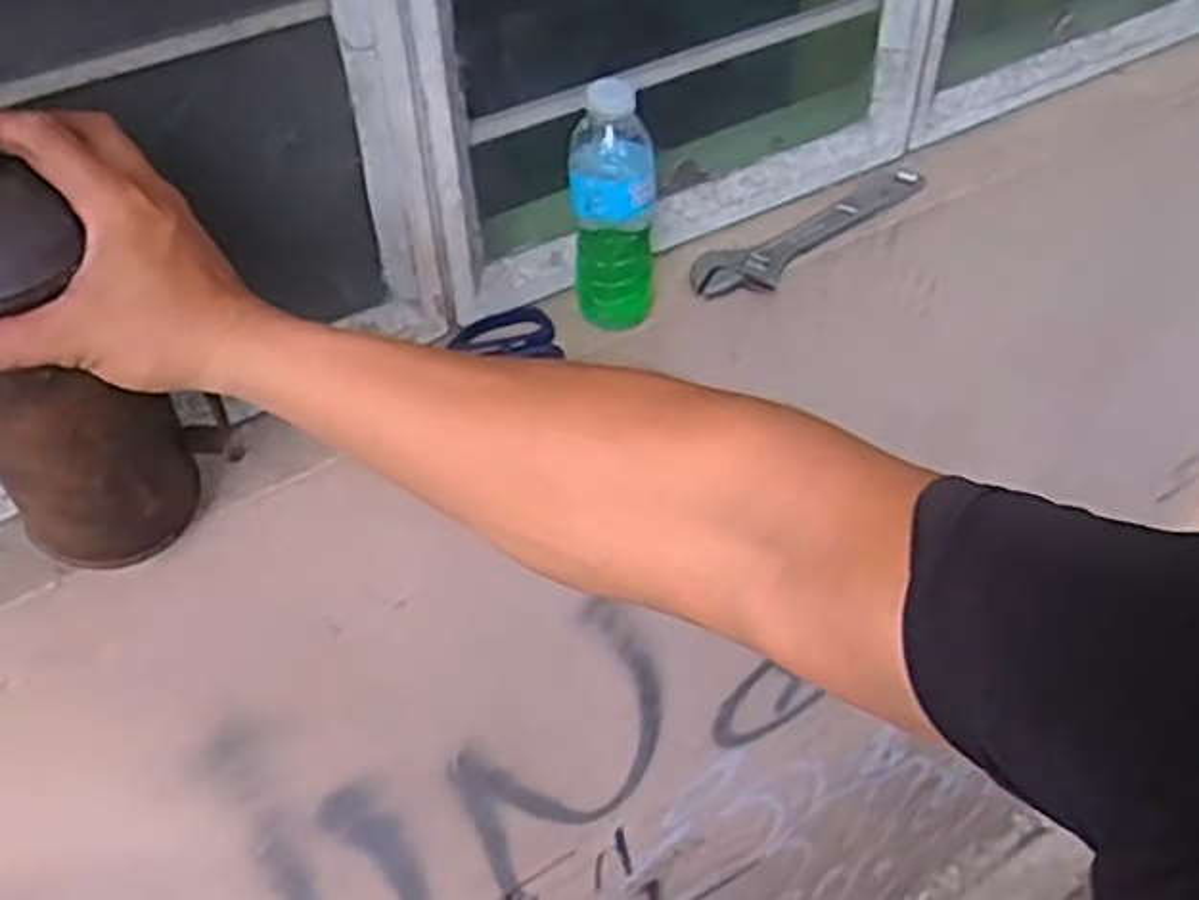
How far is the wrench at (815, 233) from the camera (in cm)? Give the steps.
Edges: (693, 292), (924, 185)
Actual span across the view ≈ 20.4 cm
Span in the image = √((924 − 693)² + (292 − 185)²) = 255 px
Focal length ≈ 1090 px
Depth = focal length × actual span ÷ span in the image = 1090 × 20.4 ÷ 255 = 87.2 cm
